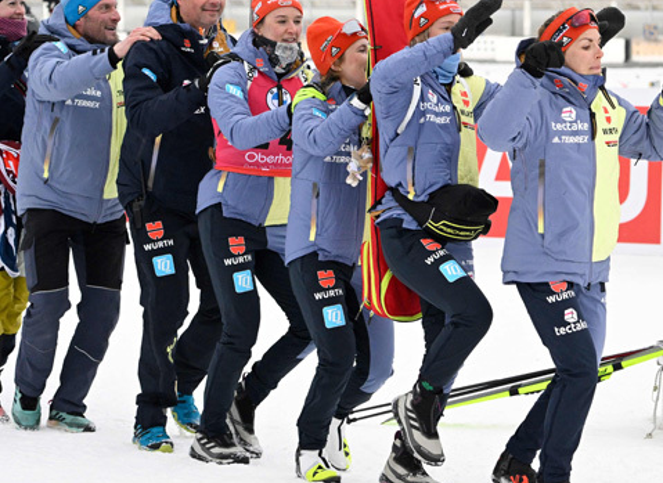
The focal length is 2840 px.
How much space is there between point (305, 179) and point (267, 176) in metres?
0.66

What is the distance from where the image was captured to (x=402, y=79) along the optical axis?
940cm

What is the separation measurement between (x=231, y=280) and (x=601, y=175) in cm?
172

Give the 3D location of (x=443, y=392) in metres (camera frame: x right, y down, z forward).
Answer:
(0.38, 0.52, 9.74)

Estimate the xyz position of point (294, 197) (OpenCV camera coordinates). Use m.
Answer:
(-0.14, -0.16, 10.33)

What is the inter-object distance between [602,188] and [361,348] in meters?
1.37

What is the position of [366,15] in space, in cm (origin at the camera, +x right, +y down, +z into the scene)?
(13, -82, 1036)

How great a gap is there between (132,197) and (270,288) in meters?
0.67

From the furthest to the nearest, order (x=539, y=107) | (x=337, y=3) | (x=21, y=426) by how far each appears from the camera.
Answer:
1. (x=337, y=3)
2. (x=21, y=426)
3. (x=539, y=107)

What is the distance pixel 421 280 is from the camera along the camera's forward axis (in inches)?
377

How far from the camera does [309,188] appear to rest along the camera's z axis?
33.4ft

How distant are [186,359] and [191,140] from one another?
1.19 meters

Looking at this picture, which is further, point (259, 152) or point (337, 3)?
point (337, 3)

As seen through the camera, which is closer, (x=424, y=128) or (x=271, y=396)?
(x=424, y=128)

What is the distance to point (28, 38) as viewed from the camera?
11947 millimetres

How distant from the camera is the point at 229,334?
10.7 metres

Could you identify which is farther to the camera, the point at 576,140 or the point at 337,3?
the point at 337,3

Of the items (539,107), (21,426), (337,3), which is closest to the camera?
(539,107)

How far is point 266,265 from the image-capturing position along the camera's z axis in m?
11.1

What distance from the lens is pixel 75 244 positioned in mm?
12246

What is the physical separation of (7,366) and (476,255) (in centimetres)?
789

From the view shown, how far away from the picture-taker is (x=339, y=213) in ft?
33.5

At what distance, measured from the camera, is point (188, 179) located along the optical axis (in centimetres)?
1130
